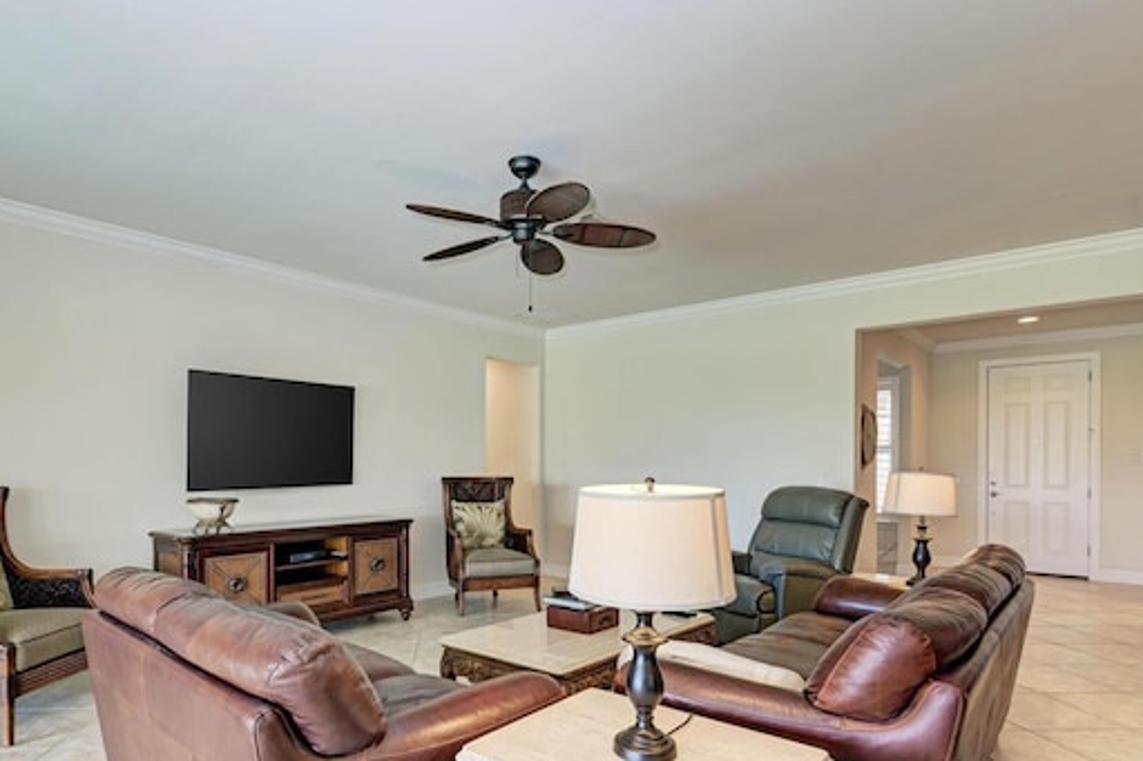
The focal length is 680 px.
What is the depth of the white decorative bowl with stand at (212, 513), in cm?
410.9
